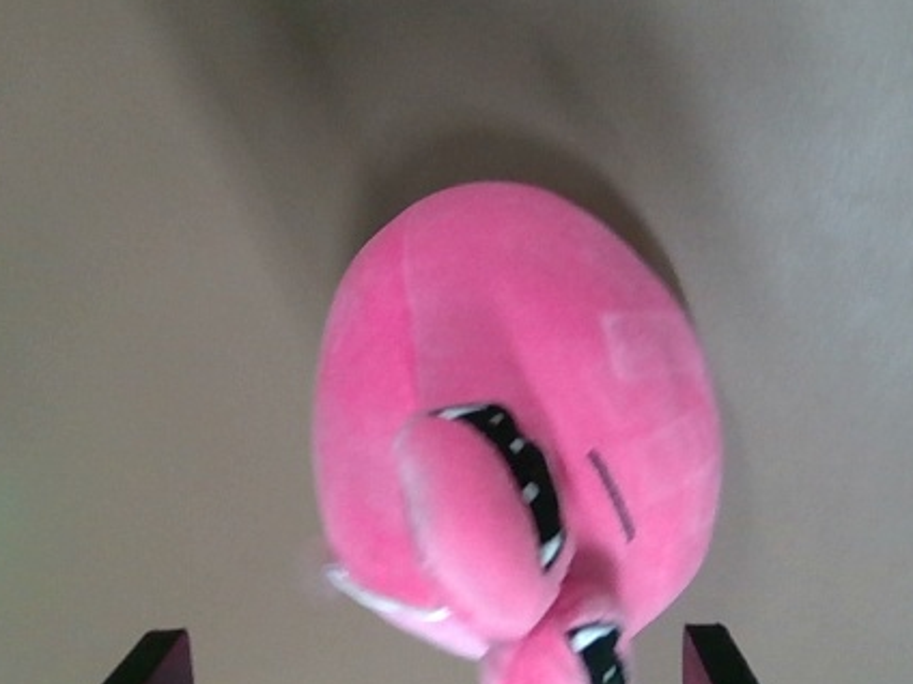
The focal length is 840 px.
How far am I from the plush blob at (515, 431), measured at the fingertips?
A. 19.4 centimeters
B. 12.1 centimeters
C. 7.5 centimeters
C
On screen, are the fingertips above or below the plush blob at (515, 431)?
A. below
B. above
A
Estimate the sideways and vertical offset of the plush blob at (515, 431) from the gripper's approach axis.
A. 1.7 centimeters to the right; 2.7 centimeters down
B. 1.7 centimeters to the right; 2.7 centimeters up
B
